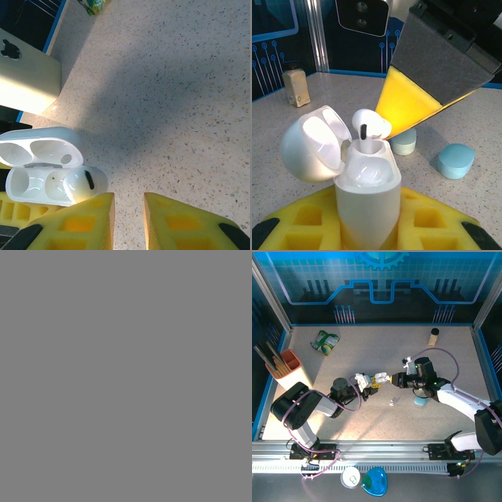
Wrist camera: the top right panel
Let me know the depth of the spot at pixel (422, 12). 115 mm
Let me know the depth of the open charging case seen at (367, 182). 60 mm
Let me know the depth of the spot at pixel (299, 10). 671 mm
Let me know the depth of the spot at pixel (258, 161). 320 mm
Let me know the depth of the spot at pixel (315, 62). 789 mm
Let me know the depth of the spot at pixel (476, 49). 115 mm
